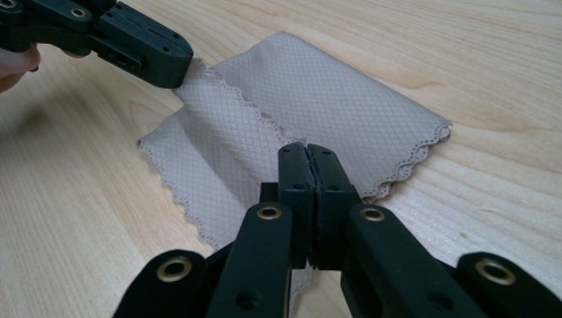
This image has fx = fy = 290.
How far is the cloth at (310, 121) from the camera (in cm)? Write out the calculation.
True size ≈ 13.9 cm
Opposite edges: (160, 172), (398, 92)
Size in the image = √((398 - 160)² + (172 - 92)²) = 251 px
Distance = focal length × true size / size in the image = 290 × 13.9 / 251 = 16.1 cm
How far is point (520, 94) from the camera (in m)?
0.148
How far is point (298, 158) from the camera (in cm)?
9.4
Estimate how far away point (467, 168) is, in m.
0.133
